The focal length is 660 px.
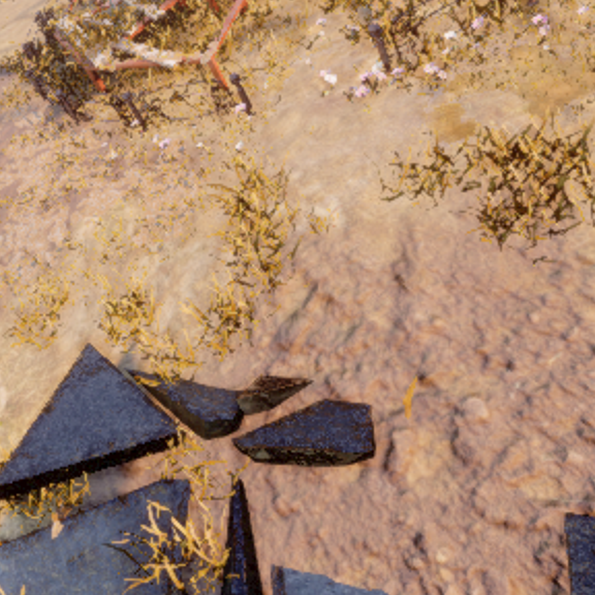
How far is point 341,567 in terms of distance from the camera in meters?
5.64

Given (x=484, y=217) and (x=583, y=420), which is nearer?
(x=583, y=420)

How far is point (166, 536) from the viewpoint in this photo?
18.6ft

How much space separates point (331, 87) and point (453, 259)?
137 inches

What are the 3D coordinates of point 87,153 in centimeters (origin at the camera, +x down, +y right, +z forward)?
(-240, -351, 1052)

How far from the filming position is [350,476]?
6058 mm

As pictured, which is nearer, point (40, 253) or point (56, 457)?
point (56, 457)

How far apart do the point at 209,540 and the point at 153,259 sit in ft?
12.1

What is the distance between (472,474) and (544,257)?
197cm

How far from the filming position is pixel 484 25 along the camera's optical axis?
8976mm

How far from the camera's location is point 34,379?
26.2 ft

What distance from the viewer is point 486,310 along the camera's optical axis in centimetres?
664

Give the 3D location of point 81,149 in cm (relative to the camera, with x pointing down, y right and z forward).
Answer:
(-250, -367, 1064)

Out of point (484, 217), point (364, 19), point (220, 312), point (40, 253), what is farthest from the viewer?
point (364, 19)

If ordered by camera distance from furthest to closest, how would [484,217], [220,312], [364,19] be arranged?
[364,19]
[220,312]
[484,217]

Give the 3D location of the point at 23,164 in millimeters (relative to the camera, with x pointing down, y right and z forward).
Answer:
(-2363, -4922, 11074)

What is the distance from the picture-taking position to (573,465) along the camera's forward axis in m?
5.64

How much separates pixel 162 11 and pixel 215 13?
1.17m

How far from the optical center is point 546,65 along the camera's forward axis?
318 inches

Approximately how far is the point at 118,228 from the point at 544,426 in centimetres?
553

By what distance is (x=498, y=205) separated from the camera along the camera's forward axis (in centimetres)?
696

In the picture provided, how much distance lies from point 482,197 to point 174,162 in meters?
4.27
